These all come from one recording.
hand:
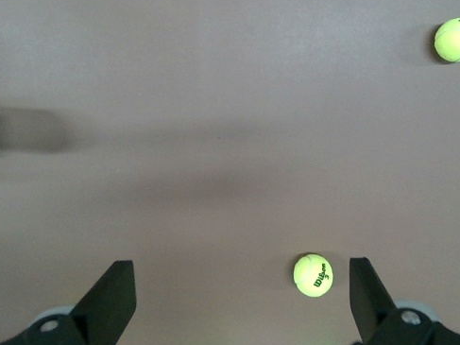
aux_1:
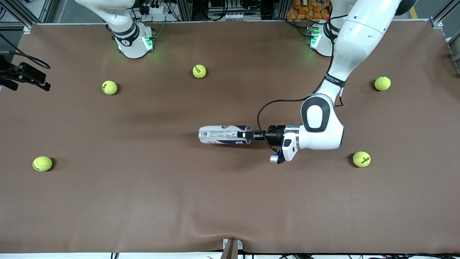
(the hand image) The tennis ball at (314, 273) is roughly 6.9 centimetres across.
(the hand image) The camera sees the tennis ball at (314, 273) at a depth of 61.1 centimetres.
